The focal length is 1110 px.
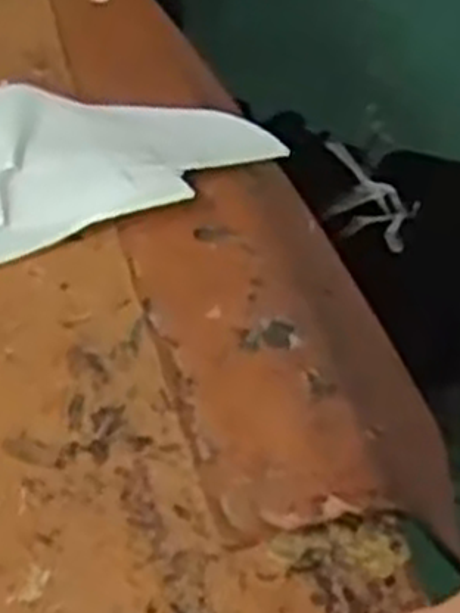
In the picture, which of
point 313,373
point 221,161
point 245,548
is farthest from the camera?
point 221,161

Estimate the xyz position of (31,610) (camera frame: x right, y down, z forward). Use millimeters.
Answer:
(-59, 90, 334)

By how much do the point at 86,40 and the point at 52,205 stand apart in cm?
12.0

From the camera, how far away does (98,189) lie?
1.445 ft

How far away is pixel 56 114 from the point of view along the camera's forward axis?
469mm

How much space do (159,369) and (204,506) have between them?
5.7 cm

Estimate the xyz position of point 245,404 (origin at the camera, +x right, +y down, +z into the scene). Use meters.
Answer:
(0.005, 0.033, 0.385)

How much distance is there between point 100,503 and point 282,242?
0.141m

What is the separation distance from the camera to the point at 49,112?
1.537 feet

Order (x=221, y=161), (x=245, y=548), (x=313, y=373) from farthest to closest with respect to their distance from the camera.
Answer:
(x=221, y=161)
(x=313, y=373)
(x=245, y=548)

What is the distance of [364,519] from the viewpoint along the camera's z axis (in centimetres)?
36.2

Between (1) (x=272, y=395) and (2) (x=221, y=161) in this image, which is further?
(2) (x=221, y=161)

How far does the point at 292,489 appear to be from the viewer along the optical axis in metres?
0.368

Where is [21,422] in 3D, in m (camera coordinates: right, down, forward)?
(-0.071, 0.039, 0.376)

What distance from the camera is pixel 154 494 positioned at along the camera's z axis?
36.5cm

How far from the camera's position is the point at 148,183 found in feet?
1.451

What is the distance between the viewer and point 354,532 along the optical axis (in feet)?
1.181

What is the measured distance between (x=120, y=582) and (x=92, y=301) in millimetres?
113

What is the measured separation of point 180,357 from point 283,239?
0.080 meters

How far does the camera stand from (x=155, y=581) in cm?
34.6

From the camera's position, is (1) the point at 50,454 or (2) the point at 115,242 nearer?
(1) the point at 50,454

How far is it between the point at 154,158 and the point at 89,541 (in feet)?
0.567

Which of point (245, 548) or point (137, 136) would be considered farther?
point (137, 136)
